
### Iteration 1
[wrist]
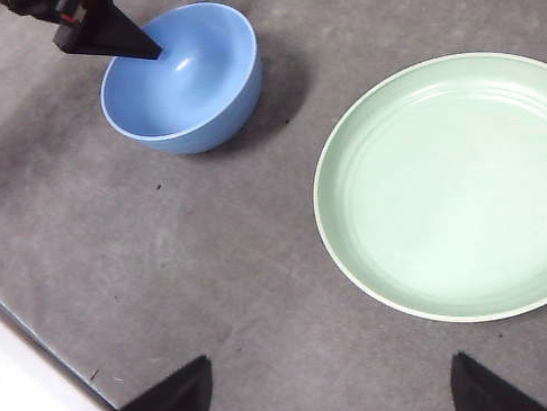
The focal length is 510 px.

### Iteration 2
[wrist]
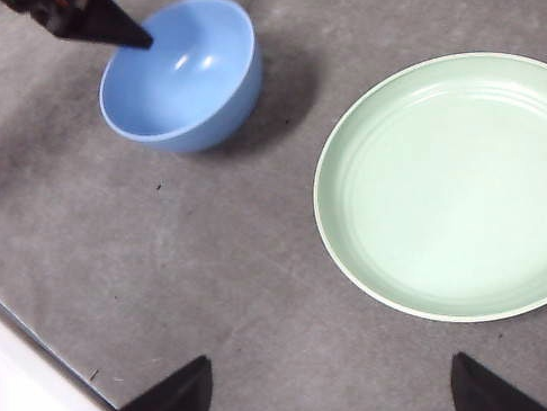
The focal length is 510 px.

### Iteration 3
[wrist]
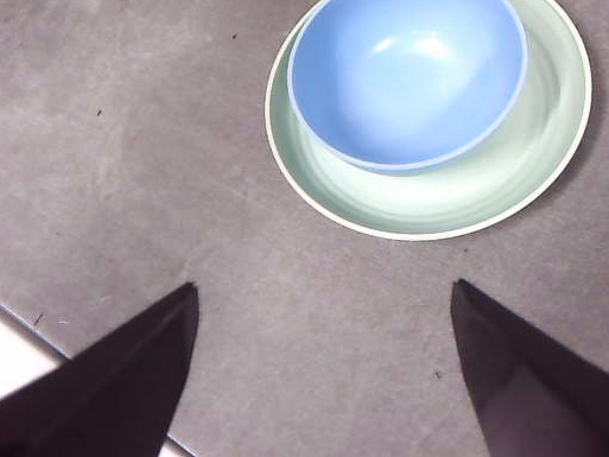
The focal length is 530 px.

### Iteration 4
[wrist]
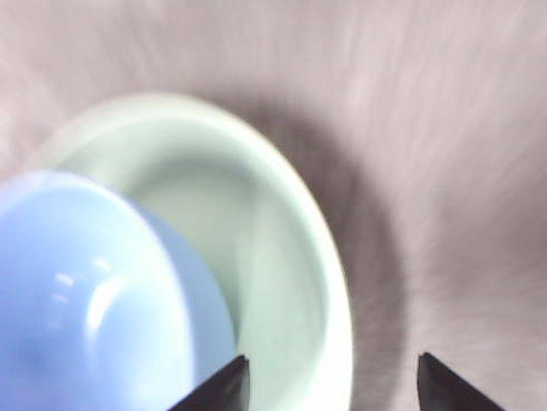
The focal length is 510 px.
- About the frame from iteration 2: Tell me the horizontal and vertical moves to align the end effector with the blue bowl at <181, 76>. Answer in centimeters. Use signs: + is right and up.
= -13.5, +5.2
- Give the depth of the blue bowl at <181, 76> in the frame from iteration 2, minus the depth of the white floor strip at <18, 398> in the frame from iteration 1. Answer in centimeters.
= 7.8
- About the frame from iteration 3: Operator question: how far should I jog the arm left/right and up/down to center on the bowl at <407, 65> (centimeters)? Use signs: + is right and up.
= +5.8, +0.5
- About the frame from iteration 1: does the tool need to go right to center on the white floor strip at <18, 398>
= No
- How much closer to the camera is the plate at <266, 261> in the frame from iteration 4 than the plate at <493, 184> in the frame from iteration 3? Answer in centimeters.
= 11.5
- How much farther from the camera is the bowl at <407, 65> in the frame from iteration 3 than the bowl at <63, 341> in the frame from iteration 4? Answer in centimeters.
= 13.7
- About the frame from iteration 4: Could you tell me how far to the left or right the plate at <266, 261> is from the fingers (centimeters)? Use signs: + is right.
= -2.7
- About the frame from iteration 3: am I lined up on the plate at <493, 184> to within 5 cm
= No
